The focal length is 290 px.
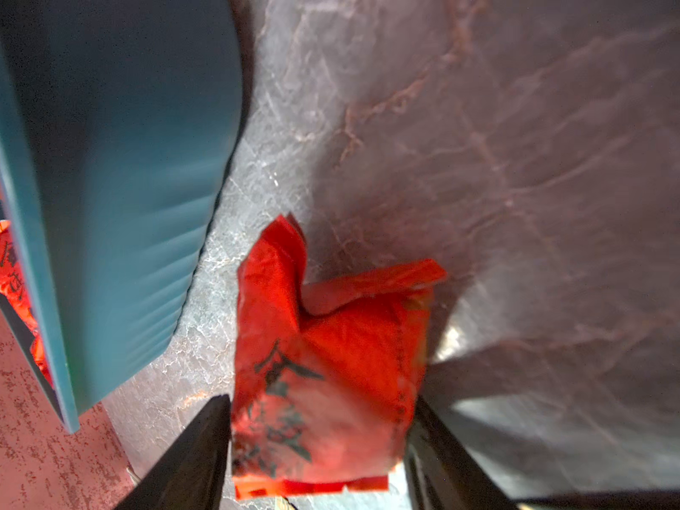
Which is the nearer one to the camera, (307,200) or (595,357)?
(595,357)

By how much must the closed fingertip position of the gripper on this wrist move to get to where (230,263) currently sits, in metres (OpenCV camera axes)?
(-0.042, -0.046, 0.034)

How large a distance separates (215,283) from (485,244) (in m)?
0.121

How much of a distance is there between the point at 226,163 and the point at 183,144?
0.026 meters

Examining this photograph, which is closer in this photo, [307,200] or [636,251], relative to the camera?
[636,251]

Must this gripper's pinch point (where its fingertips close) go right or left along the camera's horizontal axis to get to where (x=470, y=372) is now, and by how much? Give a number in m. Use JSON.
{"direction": "right", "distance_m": 0.046}

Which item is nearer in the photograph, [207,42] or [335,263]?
[207,42]

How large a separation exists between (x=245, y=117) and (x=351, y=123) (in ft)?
0.139

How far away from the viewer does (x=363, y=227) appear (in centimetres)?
8.8

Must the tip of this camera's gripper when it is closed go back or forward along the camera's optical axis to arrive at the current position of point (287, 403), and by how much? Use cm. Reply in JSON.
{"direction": "back", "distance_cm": 2.2}

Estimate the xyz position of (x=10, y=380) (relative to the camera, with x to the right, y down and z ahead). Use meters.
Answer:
(-0.515, 0.183, 0.396)

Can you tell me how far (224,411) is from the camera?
0.285 ft

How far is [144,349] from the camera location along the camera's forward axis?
0.145 meters

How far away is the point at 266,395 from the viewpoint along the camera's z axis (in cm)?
7.3

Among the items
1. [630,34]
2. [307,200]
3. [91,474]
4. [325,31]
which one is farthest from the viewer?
[91,474]

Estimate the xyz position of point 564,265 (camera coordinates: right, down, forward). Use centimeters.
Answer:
(4.7, 0.2, 6.7)

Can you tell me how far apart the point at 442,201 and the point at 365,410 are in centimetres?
5.2

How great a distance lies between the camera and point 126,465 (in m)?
0.498

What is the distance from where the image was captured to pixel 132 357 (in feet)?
0.456

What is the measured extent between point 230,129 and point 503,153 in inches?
3.00

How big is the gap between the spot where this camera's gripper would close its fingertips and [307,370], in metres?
0.033

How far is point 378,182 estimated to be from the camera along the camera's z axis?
8.1 cm

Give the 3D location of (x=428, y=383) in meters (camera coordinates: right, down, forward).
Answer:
(0.027, 0.037, 0.094)

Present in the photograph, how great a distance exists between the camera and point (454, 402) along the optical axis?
91 mm

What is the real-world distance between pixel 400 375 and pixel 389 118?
0.061 m

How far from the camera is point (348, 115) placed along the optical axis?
0.260 feet

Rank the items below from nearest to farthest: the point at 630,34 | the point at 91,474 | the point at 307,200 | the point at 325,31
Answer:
the point at 630,34 → the point at 325,31 → the point at 307,200 → the point at 91,474
